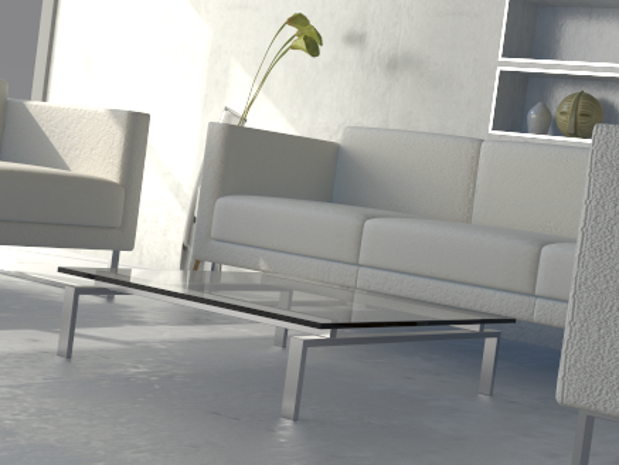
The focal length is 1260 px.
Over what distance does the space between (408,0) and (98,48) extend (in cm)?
161

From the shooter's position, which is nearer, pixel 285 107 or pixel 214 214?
pixel 214 214

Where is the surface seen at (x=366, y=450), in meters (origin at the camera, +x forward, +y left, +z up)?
(2.17, -0.10, -0.38)

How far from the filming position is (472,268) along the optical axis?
11.1ft

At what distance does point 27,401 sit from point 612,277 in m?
1.04

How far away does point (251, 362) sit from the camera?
3.01m

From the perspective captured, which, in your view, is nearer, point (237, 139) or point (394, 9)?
point (237, 139)

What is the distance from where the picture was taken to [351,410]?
254 centimetres

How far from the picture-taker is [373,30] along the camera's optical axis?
4.63 metres

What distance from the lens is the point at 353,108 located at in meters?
4.67

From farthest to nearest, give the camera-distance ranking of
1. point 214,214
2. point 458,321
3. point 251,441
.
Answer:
point 214,214 → point 458,321 → point 251,441

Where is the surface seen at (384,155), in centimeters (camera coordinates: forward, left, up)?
(429, -26, 26)

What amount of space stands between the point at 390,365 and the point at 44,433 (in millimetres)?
1408

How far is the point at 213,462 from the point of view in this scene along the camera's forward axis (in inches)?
76.4

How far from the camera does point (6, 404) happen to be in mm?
2175

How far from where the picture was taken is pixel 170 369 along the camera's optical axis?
2.76 meters

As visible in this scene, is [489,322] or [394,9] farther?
[394,9]

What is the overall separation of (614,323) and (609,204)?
18 cm

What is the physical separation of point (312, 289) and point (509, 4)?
5.68 ft

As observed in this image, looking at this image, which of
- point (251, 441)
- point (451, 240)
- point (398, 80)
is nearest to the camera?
point (251, 441)

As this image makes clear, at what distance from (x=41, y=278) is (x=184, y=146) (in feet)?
3.96

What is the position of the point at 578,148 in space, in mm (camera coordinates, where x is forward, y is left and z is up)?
(3872, -834, 261)

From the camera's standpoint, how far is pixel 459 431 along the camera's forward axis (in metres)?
2.45
